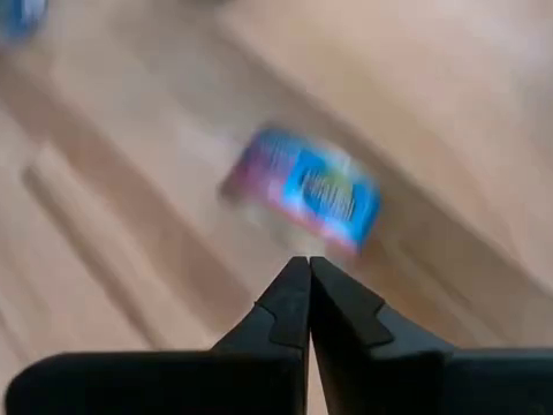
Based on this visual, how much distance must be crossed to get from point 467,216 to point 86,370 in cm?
18.3

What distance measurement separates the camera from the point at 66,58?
327 mm

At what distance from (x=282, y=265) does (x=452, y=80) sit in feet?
0.485

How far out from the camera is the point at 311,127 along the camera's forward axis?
25.5cm

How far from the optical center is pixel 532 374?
34 millimetres

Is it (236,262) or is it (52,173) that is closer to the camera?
(236,262)

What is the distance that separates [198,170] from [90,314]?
0.469 feet

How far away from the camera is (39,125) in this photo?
327 mm

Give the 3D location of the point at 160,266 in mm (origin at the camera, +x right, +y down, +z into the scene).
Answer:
(-86, 44, 277)

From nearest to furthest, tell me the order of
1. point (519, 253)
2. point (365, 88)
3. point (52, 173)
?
1. point (519, 253)
2. point (365, 88)
3. point (52, 173)

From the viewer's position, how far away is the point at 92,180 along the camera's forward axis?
0.998 ft

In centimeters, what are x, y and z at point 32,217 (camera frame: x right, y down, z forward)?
(-21.0, 0.8, 31.8)

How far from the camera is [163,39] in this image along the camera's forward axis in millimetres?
299

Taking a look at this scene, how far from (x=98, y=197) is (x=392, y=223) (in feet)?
0.747

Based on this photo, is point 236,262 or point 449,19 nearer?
point 449,19

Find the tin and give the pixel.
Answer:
(303, 198)

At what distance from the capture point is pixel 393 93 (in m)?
0.197

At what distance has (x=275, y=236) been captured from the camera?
0.254 meters
